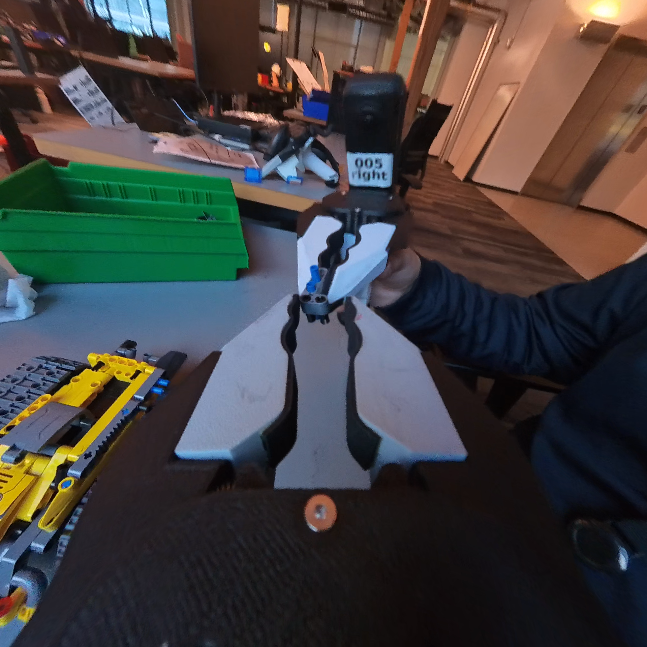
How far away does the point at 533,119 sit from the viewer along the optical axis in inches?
167.42

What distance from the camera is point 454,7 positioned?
4.63 meters

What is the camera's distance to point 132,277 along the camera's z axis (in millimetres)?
391

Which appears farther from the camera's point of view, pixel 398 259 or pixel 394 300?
pixel 394 300

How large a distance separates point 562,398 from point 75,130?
107.6cm

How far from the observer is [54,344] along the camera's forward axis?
0.972 ft

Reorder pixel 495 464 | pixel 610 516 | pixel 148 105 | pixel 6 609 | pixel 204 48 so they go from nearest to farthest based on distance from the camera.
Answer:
pixel 495 464, pixel 6 609, pixel 610 516, pixel 148 105, pixel 204 48

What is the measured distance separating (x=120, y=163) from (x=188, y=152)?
5.57 inches

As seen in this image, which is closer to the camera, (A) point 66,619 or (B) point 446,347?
(A) point 66,619

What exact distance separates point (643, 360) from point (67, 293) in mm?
630

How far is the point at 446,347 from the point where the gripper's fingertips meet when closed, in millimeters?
282

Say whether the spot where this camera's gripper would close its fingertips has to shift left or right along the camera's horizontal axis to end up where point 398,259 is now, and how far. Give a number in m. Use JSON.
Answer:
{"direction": "right", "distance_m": 0.072}

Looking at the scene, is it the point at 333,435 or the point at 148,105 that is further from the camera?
the point at 148,105

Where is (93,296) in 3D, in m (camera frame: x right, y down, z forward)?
(-0.306, -0.036, 0.361)

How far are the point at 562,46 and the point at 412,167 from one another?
3.51 meters

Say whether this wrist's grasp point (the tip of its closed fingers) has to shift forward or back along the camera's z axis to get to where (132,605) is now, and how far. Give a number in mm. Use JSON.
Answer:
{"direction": "back", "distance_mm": 112}

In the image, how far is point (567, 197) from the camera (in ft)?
15.28

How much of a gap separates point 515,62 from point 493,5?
1.36m

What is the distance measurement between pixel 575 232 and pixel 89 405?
5.21 metres

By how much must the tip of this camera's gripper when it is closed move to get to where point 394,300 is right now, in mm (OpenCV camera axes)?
(81, -11, 154)

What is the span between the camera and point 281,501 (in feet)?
0.17

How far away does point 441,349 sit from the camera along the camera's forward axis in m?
0.44

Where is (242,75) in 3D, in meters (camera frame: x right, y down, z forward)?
(-0.343, -1.046, 1.146)

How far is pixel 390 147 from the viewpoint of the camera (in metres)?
0.22

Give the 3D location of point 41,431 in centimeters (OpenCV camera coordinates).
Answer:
(-17.3, 6.6, 16.7)

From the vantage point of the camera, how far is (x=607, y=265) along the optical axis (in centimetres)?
293.8

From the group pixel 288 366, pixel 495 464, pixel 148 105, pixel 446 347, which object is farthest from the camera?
pixel 148 105
